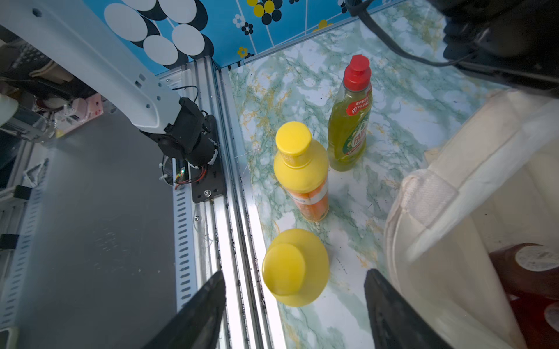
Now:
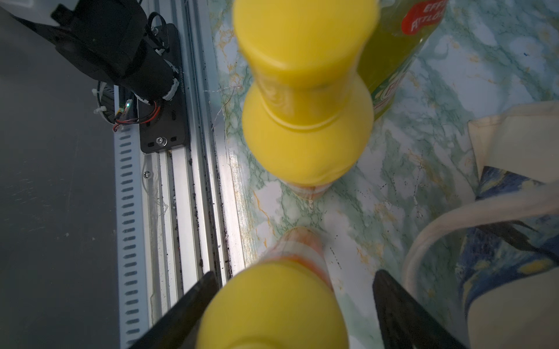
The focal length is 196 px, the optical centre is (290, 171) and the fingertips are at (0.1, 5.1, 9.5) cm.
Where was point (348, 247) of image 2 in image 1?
[350, 256]
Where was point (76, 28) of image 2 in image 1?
[173, 133]
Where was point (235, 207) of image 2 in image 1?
[262, 235]
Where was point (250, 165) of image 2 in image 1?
[270, 203]
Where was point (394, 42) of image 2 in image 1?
[346, 119]
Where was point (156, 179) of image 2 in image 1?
[203, 220]
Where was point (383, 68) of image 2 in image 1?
[345, 131]
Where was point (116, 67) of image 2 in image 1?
[187, 149]
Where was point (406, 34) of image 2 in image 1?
[350, 115]
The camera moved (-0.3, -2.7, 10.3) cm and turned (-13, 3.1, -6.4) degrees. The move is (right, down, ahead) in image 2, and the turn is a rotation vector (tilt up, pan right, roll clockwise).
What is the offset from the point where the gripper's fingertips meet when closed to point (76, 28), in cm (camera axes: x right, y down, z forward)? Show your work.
Match in image 1: (173, 133)
Lens distortion: small
With the camera's turn undone = (173, 133) rotated by (13, -3.1, 6.4) degrees = (156, 66)
Disparity in x = 156 - 76 = 80 px
Pixels from centre = 156 - 290 = -134 px
Depth = (focal length × move right - pixels from centre × move ahead) / disparity = (196 × (-0.3) - (-134) × 10.3) / 80 = (-58.8 - (-1380.2)) / 80 = 1321.4 / 80 = 16.5 cm
Right of the camera ≈ -18.2 cm
Down from the camera ≈ -11.2 cm
From the fingertips = (right, down, depth) - fingertips = (-18.2, -11.2, 16.5) - (0.1, 5.1, 9.5) = (-18.3, -16.3, 7.0) cm
Between the fingers? no
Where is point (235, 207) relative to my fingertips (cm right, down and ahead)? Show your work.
Match in image 1: (262, 235)
Lens distortion: small, but non-square pixels can throw off triangulation
Depth by eye ≈ 26.7 cm
Right of the camera ≈ -7.4 cm
Down from the camera ≈ 4.7 cm
From the fingertips = (right, down, depth) - fingertips = (-7.4, 4.7, 26.7) - (0.1, 5.1, 9.5) = (-7.5, -0.4, 17.2) cm
Between the fingers? no
